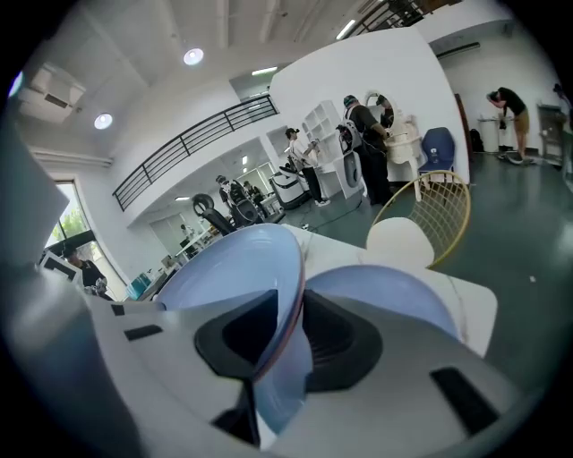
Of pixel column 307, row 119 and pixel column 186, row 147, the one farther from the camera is pixel column 186, row 147.
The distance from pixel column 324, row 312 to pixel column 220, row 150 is 4.47 m.
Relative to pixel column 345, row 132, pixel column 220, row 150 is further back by 2.00 m.
